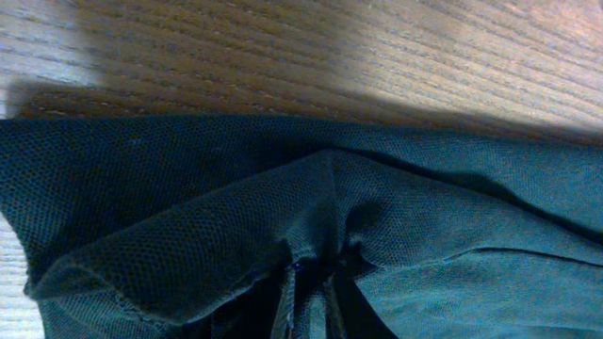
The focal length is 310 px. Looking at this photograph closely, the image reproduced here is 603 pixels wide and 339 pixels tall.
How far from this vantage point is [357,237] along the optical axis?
0.095 metres

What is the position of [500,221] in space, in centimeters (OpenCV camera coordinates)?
(7.2, 1.9, 11.1)

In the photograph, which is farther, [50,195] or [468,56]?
[468,56]

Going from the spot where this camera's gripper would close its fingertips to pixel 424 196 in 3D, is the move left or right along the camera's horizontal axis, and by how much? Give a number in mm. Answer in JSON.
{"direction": "right", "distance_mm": 40}

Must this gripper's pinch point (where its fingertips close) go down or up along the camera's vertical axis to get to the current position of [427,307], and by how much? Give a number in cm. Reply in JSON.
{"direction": "down", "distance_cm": 2.7}

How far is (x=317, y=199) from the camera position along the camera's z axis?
8.5cm

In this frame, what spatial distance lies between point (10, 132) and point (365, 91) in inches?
3.41

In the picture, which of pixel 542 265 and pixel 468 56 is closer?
pixel 468 56

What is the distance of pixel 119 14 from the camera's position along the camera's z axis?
0.068 m

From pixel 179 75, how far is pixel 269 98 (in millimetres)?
24

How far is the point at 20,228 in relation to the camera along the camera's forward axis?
2.62 inches

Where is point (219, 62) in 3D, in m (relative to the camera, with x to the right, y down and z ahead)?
(-0.022, -0.028, 0.079)

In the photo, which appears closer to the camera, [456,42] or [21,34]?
[21,34]

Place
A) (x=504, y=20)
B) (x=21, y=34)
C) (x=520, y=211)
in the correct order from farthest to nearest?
(x=520, y=211), (x=504, y=20), (x=21, y=34)

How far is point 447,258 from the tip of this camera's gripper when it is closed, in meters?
0.051

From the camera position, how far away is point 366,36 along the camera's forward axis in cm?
8.4

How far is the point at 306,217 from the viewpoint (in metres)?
0.084

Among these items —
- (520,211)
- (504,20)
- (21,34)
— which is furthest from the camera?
(520,211)

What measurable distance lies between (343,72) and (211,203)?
2.02 inches

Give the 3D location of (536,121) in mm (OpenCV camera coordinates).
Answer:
(88, -19, 115)

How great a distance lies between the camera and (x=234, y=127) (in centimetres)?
8.3

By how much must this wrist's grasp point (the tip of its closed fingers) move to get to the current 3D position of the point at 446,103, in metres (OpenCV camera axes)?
(0.048, -0.056, 0.006)

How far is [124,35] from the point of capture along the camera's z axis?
0.071 m

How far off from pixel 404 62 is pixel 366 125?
0.071 ft

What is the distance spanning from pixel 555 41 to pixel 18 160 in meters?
0.152

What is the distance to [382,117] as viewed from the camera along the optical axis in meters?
0.099

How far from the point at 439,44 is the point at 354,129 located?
0.035 metres
